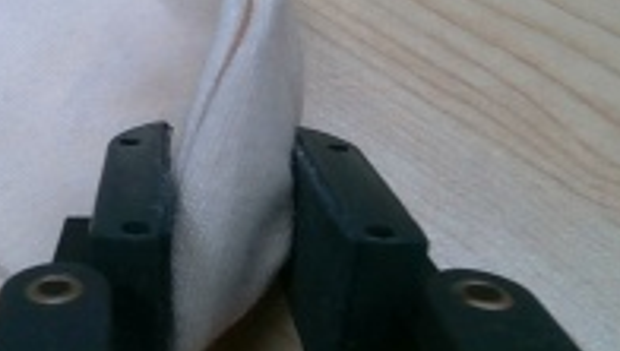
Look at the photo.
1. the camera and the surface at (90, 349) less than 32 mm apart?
No.
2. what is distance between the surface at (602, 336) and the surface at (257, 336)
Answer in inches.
About 2.0 in.
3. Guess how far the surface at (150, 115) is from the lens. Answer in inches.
About 4.2 in.
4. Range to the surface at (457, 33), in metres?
About 0.139 m.
